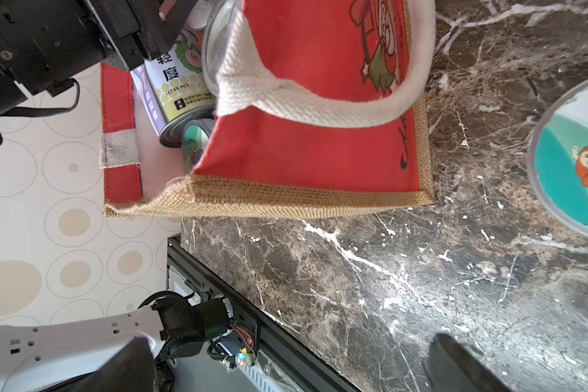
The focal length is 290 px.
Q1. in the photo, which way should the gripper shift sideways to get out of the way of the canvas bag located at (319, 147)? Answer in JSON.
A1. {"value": "left"}

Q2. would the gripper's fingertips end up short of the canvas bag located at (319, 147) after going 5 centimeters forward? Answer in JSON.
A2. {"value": true}

